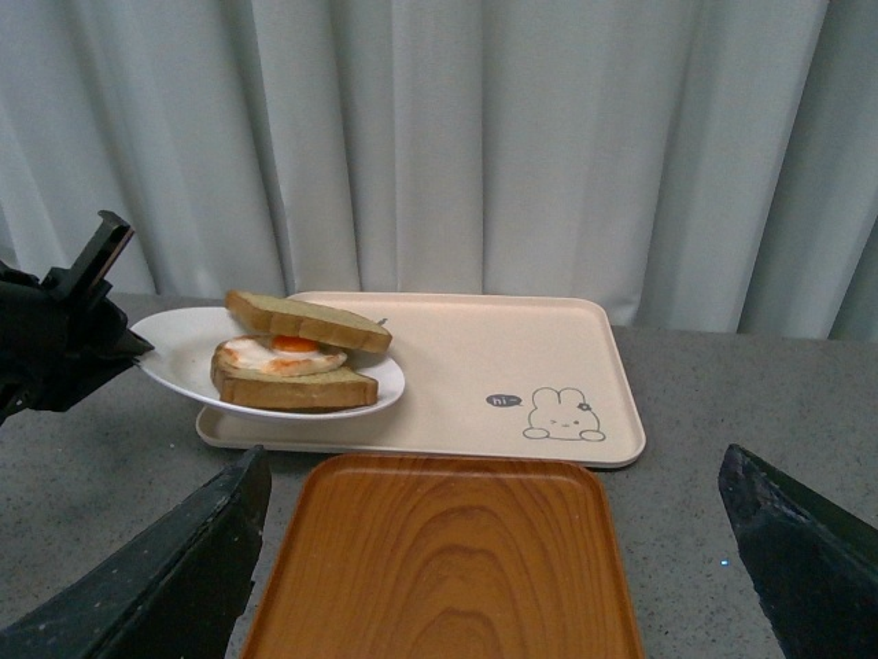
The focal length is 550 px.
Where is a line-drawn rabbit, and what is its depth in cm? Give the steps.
Position in the image: (563, 415)
Edges: (529, 412), (595, 415)
Size in the image = √((595 - 529)² + (415 - 412)²) = 66 px
True size ≈ 5.8 cm
Depth = focal length · true size / size in the image = 550 · 5.8 / 66 = 48.3 cm
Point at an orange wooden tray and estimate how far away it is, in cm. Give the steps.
Position in the image: (413, 555)
Edges: (279, 556), (618, 556)
Size in the image = 618 - 279 = 339 px
True size ≈ 22.4 cm
Depth = focal length · true size / size in the image = 550 · 22.4 / 339 = 36.3 cm
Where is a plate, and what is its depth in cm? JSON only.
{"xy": [184, 335], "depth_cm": 46.5}
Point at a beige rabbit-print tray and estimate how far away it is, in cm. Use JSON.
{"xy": [511, 376], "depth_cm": 53.4}
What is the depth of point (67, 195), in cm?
64.4
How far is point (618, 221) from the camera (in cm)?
57.7
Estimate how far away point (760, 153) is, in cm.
51.3
